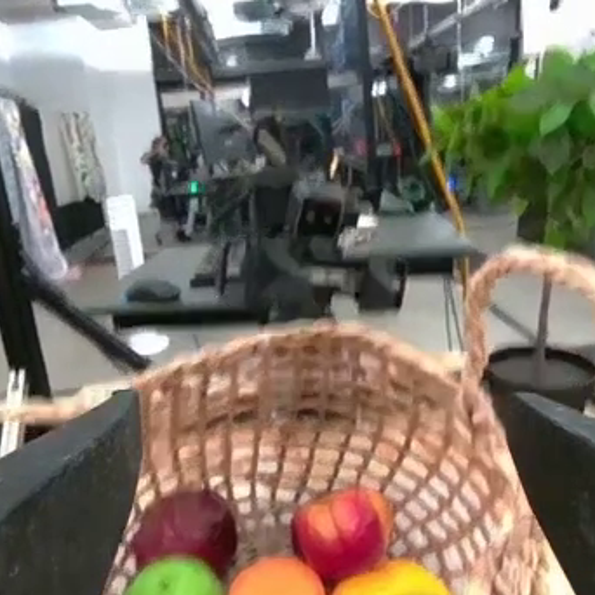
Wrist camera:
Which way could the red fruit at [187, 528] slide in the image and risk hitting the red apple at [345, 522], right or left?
right
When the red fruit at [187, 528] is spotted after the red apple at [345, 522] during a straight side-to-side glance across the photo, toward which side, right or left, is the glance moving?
left
